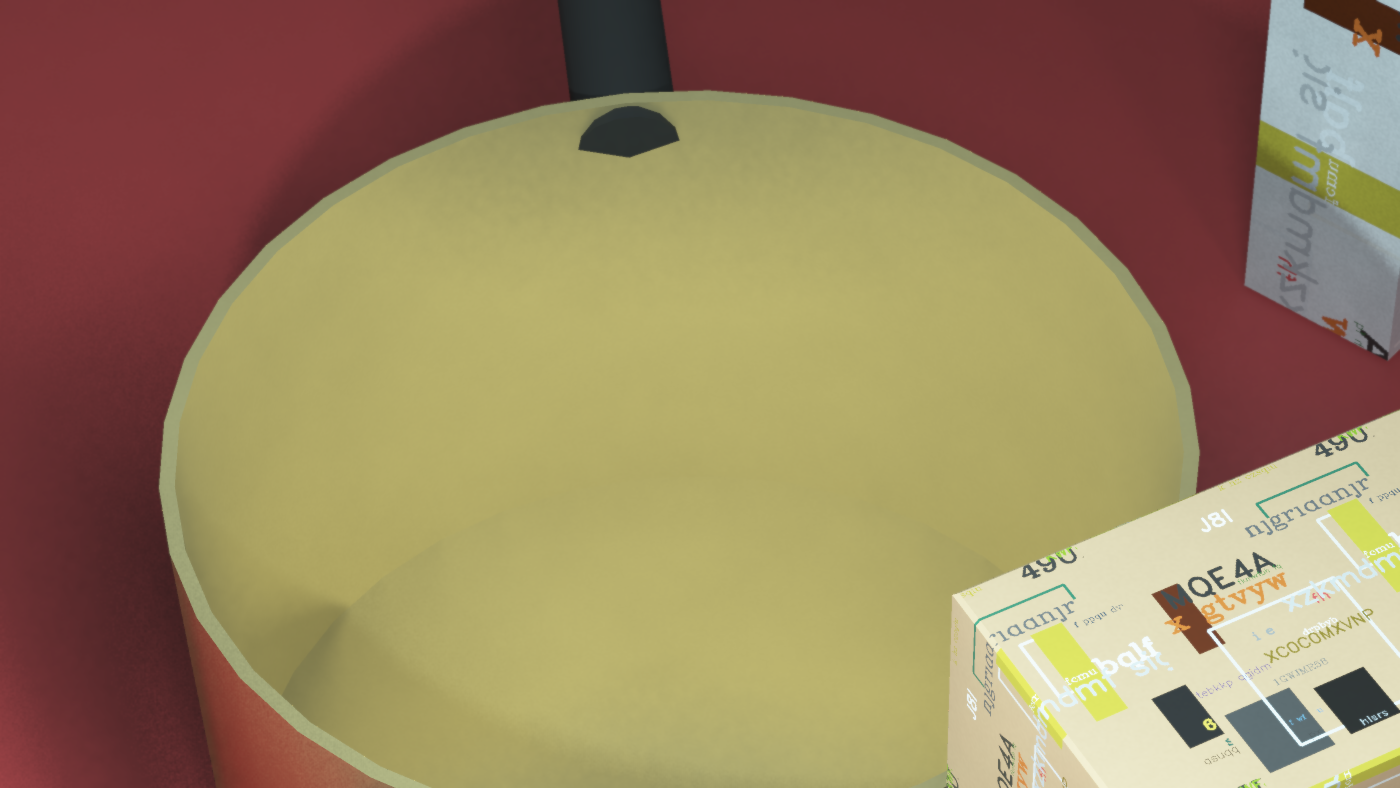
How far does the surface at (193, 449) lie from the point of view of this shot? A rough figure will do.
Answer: 34 inches
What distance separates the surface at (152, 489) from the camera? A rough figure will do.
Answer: 39 inches
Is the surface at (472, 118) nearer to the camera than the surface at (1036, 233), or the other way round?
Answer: the surface at (1036, 233)
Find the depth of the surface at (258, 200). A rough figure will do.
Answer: 42 inches
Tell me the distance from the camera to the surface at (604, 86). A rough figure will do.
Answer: 36 inches
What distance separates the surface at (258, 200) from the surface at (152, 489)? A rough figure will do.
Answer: 4 inches
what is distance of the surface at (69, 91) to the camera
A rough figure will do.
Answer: 43 inches
